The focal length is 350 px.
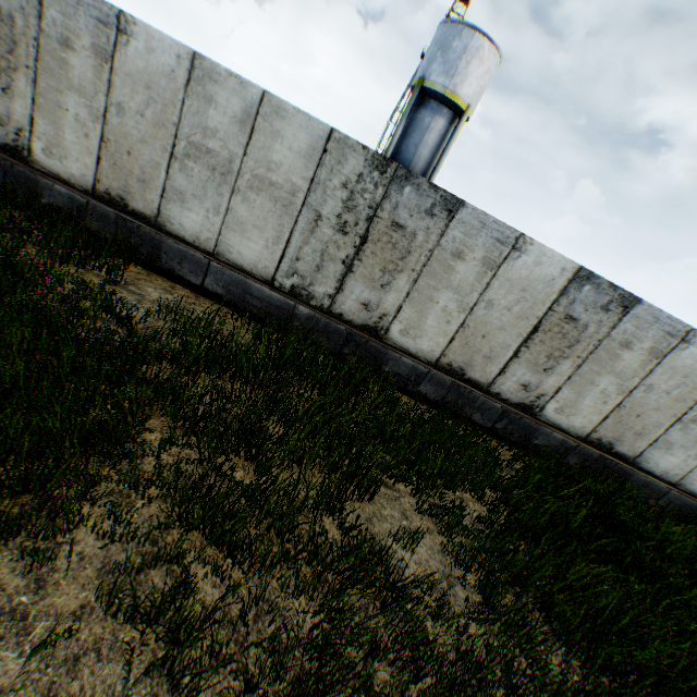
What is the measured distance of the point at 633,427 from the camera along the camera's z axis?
7.30 metres

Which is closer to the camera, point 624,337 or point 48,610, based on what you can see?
point 48,610

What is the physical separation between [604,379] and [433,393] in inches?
132

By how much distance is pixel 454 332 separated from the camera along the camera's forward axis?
271 inches

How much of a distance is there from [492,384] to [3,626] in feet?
23.9

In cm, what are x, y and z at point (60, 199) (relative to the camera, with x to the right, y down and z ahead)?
(-543, -280, 657)

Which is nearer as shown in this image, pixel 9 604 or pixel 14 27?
pixel 9 604

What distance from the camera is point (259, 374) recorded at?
17.1 ft

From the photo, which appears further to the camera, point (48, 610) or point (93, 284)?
point (93, 284)

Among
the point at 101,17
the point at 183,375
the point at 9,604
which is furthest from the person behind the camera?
the point at 101,17

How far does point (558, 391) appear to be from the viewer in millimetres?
7148

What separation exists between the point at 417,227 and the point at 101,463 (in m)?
5.62

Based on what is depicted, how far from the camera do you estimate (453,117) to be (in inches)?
813

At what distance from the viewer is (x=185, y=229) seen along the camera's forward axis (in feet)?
21.7

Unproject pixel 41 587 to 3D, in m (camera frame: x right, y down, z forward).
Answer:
(-2.12, 1.65, 2.41)

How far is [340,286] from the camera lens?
6742 millimetres

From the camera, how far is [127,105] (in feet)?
19.3

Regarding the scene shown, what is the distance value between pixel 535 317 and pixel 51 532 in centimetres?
729

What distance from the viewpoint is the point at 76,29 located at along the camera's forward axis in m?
5.54

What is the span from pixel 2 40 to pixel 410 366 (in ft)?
29.2

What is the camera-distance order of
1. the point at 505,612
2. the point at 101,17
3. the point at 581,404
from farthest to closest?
1. the point at 581,404
2. the point at 101,17
3. the point at 505,612

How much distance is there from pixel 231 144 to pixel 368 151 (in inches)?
92.7

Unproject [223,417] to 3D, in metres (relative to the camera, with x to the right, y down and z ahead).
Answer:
(-1.59, 0.88, 4.45)
